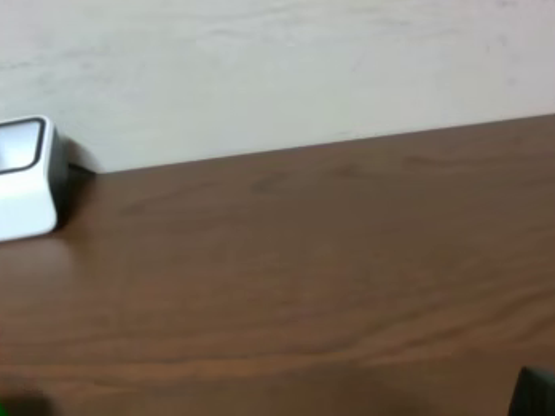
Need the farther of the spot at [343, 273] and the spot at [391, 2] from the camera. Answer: The spot at [391, 2].
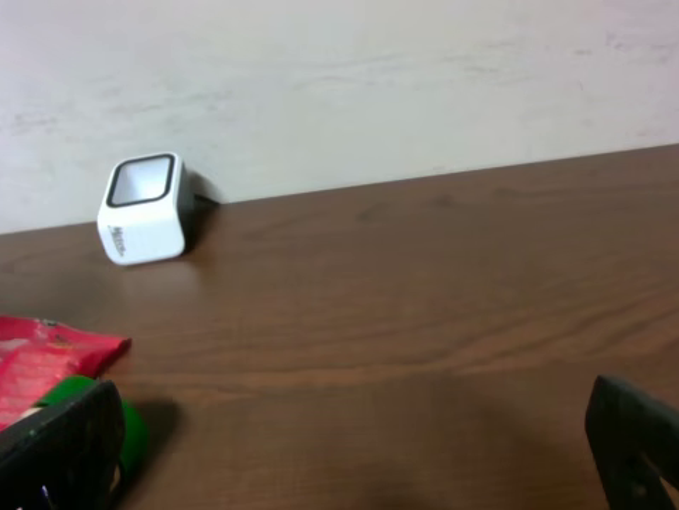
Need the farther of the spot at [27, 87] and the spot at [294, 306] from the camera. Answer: The spot at [27, 87].
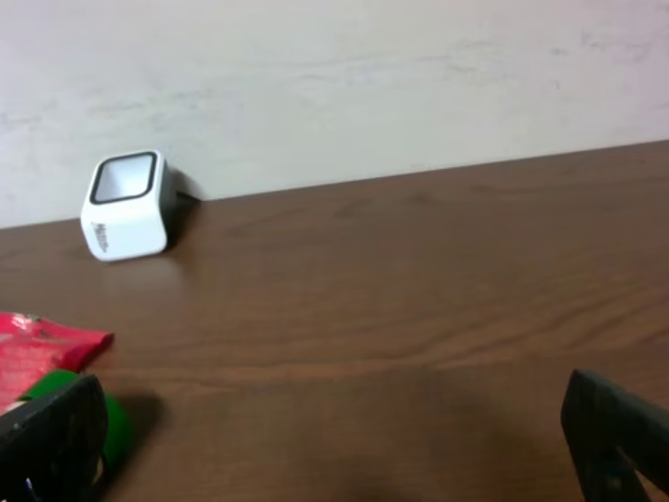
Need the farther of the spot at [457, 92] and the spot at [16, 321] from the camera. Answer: The spot at [457, 92].
